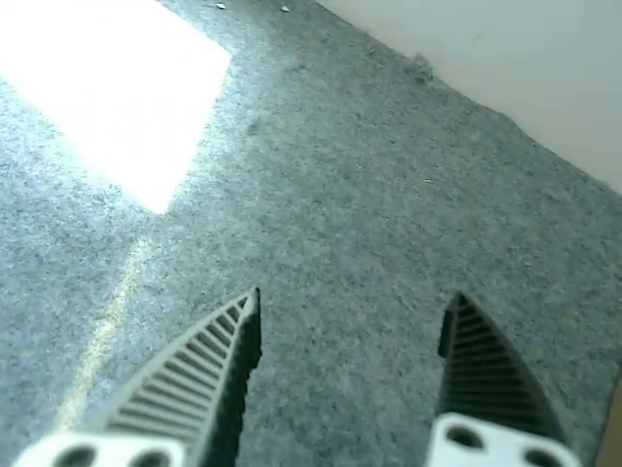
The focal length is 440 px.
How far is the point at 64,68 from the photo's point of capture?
23.5cm

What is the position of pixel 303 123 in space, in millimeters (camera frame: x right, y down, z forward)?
(0, -64, 262)

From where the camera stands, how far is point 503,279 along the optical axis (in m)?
0.26

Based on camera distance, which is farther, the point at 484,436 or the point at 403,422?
the point at 403,422

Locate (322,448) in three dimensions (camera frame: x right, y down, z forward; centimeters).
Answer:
(0.8, 9.3, 19.2)

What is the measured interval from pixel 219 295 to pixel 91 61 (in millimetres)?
147

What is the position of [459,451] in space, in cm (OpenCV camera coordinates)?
(2.4, 3.4, 6.9)

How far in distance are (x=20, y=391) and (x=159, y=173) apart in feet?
0.36

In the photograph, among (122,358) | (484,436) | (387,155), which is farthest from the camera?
(387,155)

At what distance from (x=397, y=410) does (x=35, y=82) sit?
0.24 metres

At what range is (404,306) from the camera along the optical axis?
0.760 ft

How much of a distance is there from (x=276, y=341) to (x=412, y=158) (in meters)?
0.15

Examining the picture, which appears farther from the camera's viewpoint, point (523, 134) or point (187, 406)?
point (523, 134)

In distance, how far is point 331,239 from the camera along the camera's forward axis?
0.772 ft

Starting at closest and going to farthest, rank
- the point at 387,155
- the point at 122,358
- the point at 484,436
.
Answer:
the point at 484,436, the point at 122,358, the point at 387,155

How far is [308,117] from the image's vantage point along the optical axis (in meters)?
0.26

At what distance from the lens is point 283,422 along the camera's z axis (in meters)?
0.19

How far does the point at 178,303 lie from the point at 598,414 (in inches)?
8.95

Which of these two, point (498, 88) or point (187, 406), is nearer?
point (187, 406)

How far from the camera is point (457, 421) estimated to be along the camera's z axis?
7.5cm

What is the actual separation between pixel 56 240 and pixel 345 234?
138 mm

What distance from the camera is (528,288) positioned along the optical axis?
26.1 cm

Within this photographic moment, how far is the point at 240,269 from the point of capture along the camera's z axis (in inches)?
8.39
